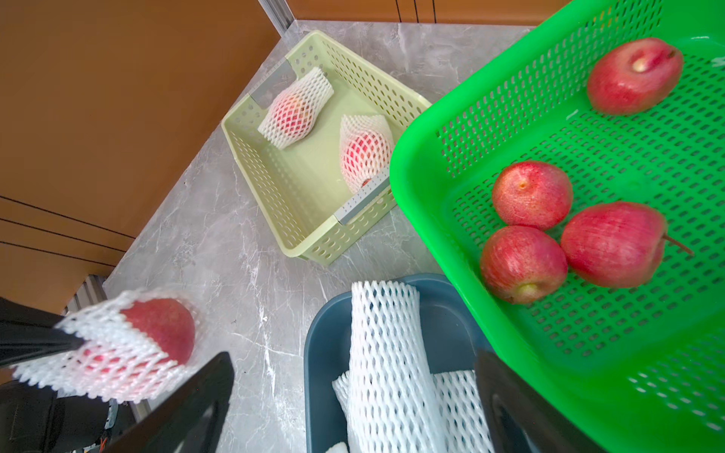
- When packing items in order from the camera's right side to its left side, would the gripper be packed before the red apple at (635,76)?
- No
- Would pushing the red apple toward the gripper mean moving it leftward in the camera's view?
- Yes
